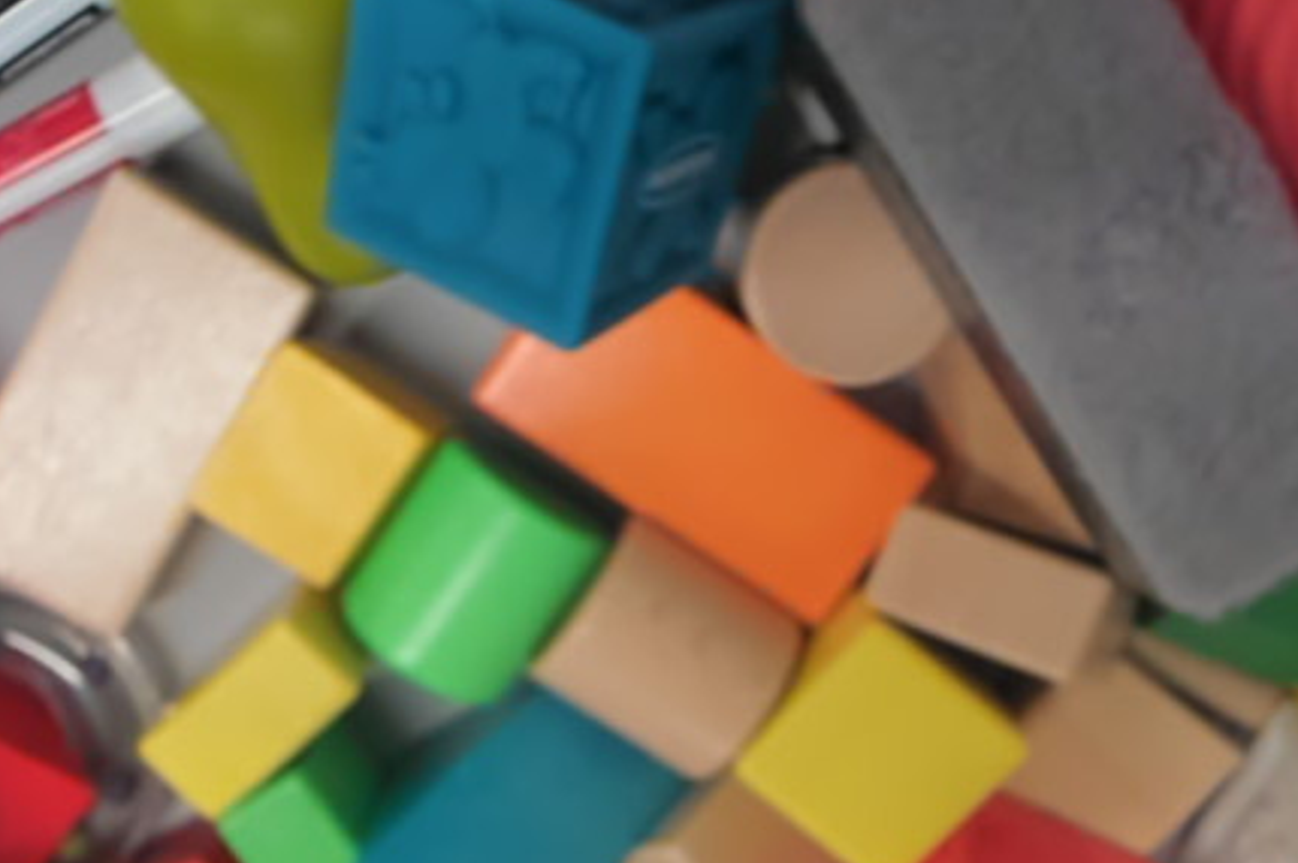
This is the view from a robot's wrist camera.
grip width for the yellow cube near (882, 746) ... 4.6 centimeters
